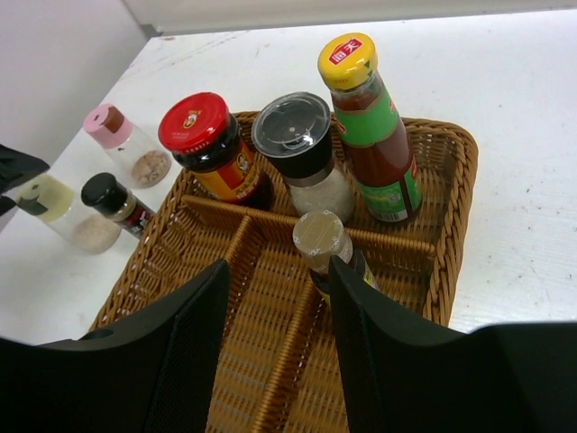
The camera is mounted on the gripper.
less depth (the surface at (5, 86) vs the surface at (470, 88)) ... surface at (470, 88)
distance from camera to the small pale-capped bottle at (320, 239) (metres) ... 0.19
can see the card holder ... no
